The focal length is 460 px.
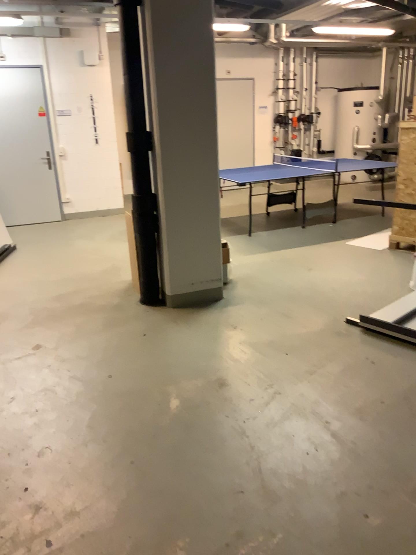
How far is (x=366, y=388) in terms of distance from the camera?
2.66 m

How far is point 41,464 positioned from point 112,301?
200 centimetres

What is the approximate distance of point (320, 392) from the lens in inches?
104

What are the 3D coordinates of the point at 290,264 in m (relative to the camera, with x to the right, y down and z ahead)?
(0.90, -0.07, 4.98)

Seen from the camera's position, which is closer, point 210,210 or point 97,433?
point 97,433

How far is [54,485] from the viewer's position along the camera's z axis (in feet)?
6.66

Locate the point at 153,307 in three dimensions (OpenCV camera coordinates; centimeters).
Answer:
(-45, 31, 390)

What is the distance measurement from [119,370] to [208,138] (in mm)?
1873

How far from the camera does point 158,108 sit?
11.1 feet

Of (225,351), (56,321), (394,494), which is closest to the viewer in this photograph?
(394,494)

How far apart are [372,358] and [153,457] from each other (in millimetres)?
1593

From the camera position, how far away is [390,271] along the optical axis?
15.1ft

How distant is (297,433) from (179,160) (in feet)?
7.21

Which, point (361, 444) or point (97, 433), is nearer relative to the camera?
point (361, 444)

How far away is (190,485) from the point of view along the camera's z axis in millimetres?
1999

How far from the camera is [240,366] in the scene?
2943 millimetres

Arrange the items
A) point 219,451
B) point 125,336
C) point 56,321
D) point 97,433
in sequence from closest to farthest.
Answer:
point 219,451, point 97,433, point 125,336, point 56,321

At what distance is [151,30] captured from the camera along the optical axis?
3.24 m

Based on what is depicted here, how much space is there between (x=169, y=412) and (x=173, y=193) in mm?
1794

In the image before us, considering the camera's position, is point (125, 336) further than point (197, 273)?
No

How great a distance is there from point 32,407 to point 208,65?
103 inches

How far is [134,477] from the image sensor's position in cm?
206

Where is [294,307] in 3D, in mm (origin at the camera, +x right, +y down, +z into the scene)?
(722, 300, 3811)
